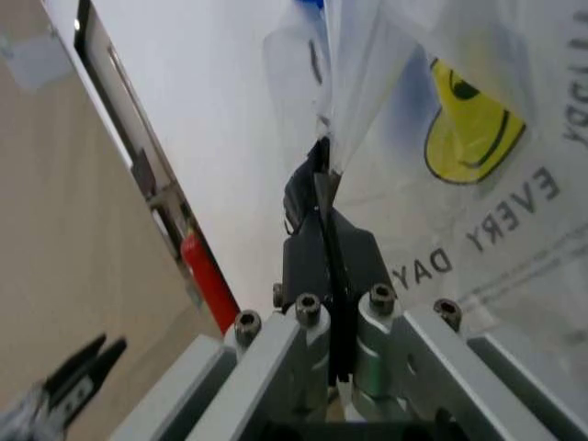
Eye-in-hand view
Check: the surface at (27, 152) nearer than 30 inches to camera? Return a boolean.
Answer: False
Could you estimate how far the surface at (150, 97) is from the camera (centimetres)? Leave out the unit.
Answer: 82.3
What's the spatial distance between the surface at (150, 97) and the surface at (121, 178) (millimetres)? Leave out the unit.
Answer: 1251
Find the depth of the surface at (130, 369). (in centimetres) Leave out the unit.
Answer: 178.9
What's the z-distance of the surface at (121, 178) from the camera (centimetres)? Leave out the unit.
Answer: 187.5
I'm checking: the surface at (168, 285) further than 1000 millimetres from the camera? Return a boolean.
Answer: True
